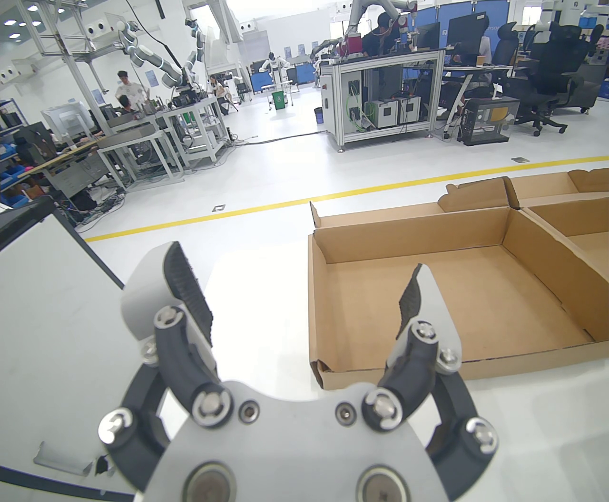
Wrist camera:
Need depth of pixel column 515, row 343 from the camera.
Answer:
Depth: 23.9 cm.
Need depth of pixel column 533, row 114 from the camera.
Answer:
Depth: 253.2 cm.
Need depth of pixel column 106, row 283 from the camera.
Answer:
Depth: 48.2 cm.
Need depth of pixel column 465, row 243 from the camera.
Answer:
Depth: 36.4 cm.
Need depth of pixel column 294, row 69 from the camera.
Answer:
Depth: 548.3 cm.
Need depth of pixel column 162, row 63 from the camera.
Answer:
Depth: 259.0 cm.
